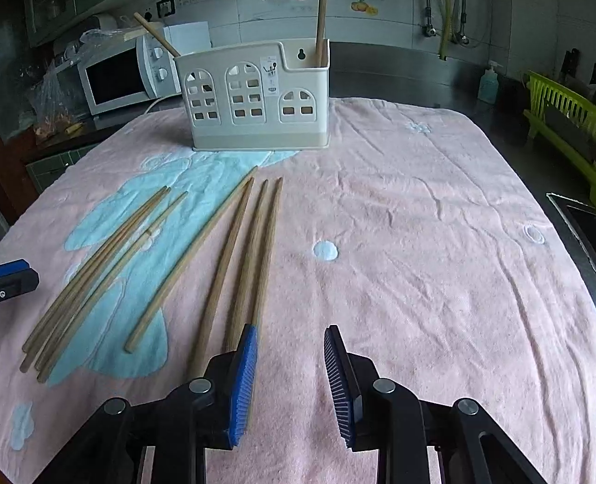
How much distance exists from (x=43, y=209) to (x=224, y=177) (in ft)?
1.042

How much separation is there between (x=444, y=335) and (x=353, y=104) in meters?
0.478

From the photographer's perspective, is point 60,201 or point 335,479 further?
point 60,201

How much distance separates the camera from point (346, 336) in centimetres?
16.8

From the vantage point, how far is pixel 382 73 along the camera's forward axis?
3.031ft

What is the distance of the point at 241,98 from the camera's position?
31.6 cm

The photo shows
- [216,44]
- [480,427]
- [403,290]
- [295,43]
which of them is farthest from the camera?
[216,44]

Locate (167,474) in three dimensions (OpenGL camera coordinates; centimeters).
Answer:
(-2.8, -4.9, -4.1)

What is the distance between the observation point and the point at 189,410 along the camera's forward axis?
6.2 centimetres

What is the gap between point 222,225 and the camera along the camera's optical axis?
25.2 cm

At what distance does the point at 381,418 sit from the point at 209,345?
129 millimetres

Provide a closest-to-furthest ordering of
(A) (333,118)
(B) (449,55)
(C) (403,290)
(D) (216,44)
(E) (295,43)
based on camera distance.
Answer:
(C) (403,290)
(E) (295,43)
(A) (333,118)
(B) (449,55)
(D) (216,44)

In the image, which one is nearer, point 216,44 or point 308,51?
point 308,51

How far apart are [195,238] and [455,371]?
22.7cm

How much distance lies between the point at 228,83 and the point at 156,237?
20.4 cm

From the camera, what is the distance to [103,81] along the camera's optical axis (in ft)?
2.397

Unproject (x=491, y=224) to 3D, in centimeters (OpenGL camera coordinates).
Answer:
(19.4, 2.1, -23.8)

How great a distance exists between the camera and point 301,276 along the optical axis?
0.204 meters

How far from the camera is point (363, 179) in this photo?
0.963ft

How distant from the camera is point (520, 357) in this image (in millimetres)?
140

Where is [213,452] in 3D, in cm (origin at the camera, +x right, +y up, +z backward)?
(-4.5, -11.1, -11.7)

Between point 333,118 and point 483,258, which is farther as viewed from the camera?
point 333,118

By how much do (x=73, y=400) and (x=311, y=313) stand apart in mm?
183
